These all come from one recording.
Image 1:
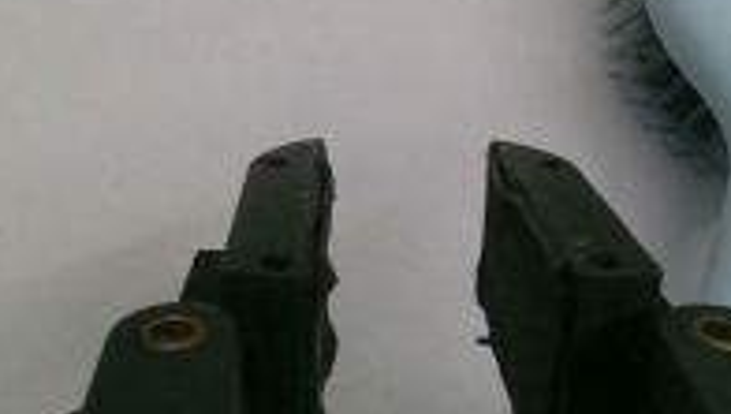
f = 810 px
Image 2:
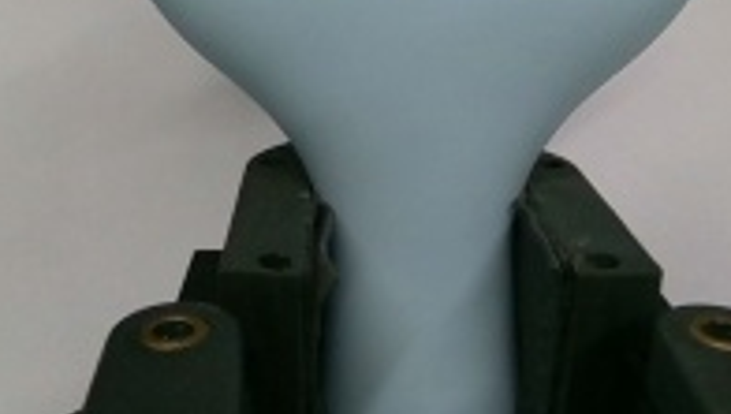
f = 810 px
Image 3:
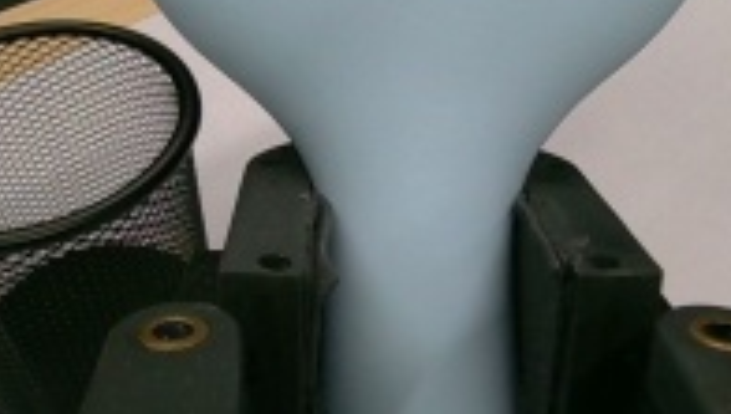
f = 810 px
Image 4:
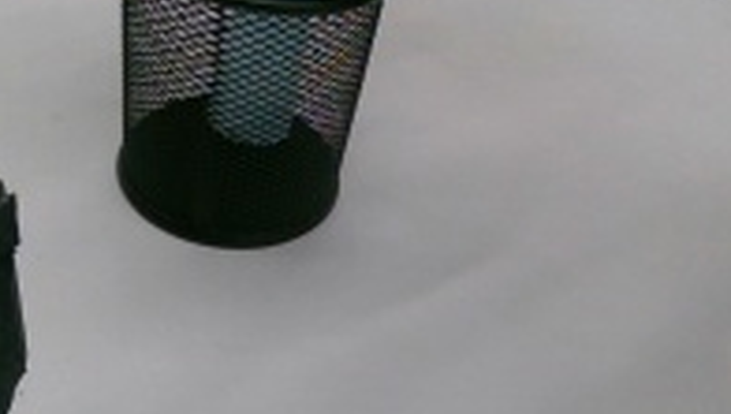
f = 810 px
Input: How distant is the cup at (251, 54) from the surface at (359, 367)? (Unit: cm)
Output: The surface at (359, 367) and the cup at (251, 54) are 10.1 centimetres apart.
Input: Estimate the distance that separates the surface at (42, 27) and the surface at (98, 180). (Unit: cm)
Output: The 3D distance between the surface at (42, 27) and the surface at (98, 180) comes to 10.8 centimetres.
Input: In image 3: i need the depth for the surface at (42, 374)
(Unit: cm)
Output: The distance between the lens and the surface at (42, 374) is 21.8 centimetres.
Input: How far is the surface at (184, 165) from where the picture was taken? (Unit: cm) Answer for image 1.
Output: The surface at (184, 165) has a depth from the camera of 15.1 centimetres.
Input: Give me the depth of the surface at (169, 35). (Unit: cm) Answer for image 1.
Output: The surface at (169, 35) appears at a camera distance of 16.4 centimetres.
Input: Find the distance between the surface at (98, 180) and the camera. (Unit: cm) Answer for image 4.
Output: The camera is separated from the surface at (98, 180) by 29.4 centimetres.
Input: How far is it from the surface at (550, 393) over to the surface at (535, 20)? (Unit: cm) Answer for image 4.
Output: The actual distance between the surface at (550, 393) and the surface at (535, 20) is close to 26.7 centimetres.
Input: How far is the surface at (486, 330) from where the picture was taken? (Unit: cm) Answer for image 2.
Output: The camera is separated from the surface at (486, 330) by 8.7 centimetres.
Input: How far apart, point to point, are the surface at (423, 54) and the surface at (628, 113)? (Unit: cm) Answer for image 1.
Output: Measured in 3D, the distance from the surface at (423, 54) to the surface at (628, 113) is 4.5 centimetres.
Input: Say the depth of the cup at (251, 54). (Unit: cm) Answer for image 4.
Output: The camera sees the cup at (251, 54) at a depth of 22.9 centimetres.
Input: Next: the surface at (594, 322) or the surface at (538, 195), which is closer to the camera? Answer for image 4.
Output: Between the surface at (594, 322) and the surface at (538, 195), the one closer to the camera is the surface at (594, 322).
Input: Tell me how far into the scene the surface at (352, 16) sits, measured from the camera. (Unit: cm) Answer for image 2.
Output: The surface at (352, 16) has a depth from the camera of 7.7 centimetres.
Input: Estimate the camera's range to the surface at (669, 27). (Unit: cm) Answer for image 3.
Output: Relative to the camera, the surface at (669, 27) sits at a depth of 42.6 centimetres.
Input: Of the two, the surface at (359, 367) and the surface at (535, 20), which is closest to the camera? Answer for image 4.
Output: Out of the surface at (359, 367) and the surface at (535, 20), closest to the camera is the surface at (359, 367).
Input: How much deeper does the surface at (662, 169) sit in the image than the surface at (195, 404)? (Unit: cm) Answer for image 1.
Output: The front-to-back separation from the surface at (195, 404) back to the surface at (662, 169) is 10.3 centimetres.
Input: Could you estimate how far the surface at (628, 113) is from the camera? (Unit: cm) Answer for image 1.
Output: The surface at (628, 113) is at a depth of 17.2 centimetres.
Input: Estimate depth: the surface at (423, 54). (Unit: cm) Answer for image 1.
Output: The surface at (423, 54) sits 17.2 centimetres from the camera.
